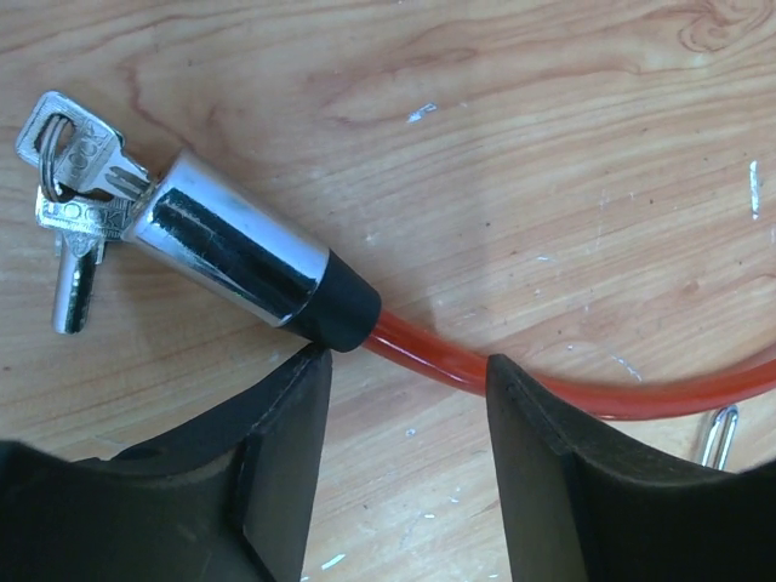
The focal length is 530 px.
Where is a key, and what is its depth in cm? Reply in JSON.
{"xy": [95, 166], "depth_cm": 11.1}
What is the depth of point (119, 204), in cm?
11.5
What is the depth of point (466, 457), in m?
0.195
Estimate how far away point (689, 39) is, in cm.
17.6
